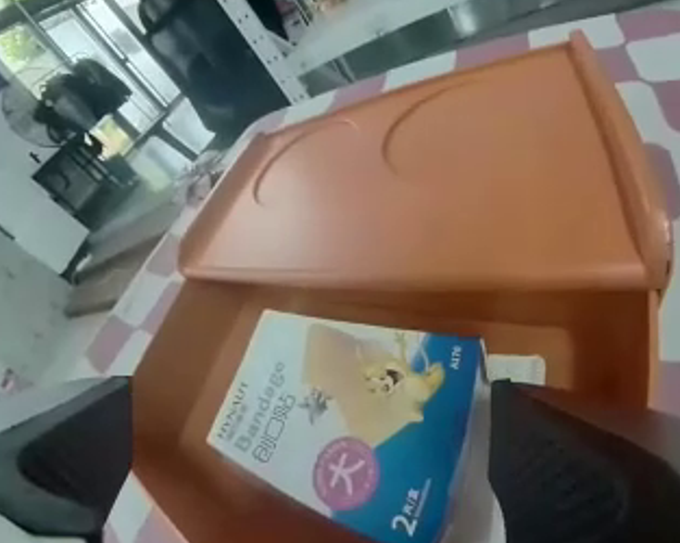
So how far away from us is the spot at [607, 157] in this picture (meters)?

0.103 meters, roughly.

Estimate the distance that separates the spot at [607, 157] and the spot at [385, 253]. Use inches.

Best guess: 3.8 inches.

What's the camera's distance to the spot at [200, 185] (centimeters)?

About 32.6 centimeters from the camera.

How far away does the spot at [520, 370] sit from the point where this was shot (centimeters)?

About 14.0 centimeters from the camera.

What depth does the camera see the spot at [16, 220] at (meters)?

Somewhere near 2.081 meters.

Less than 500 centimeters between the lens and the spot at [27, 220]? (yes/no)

Yes

